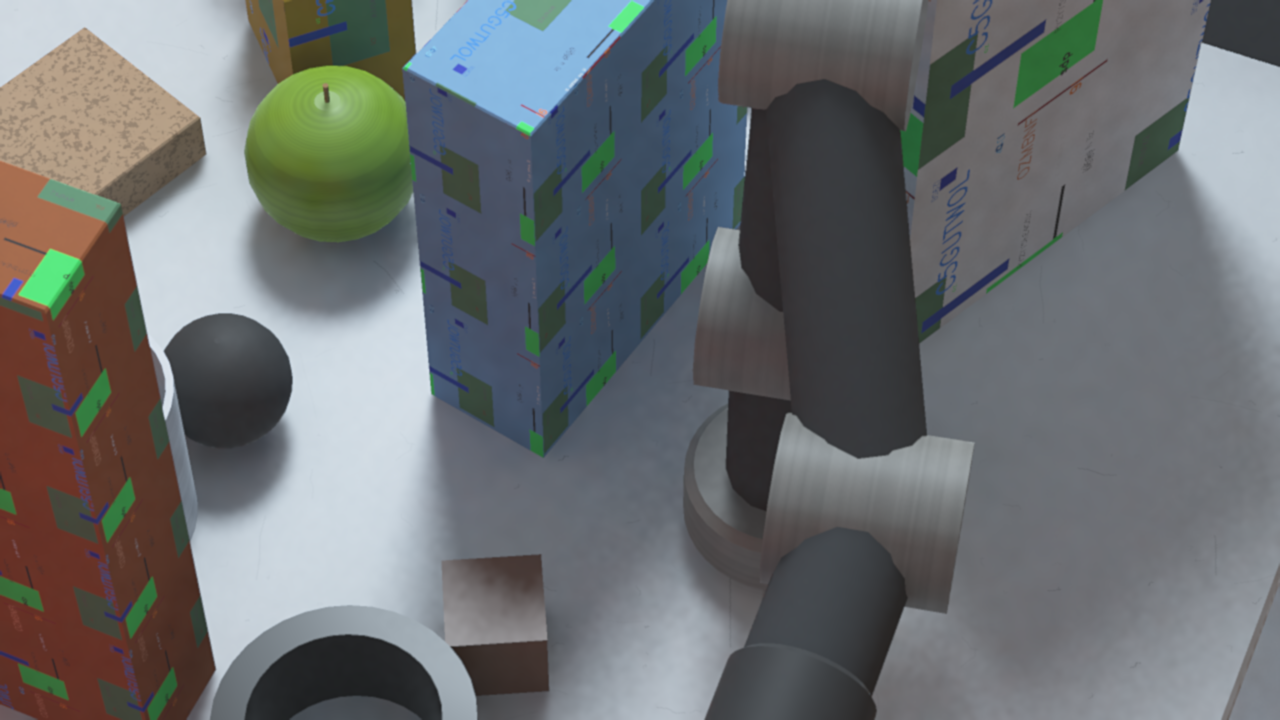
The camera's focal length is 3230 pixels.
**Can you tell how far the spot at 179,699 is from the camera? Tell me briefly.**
1.28 metres or so.

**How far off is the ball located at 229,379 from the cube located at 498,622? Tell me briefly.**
0.16 metres or so.

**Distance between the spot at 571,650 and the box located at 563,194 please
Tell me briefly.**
approx 0.19 metres

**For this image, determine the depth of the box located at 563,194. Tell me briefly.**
1.25 metres from the camera.

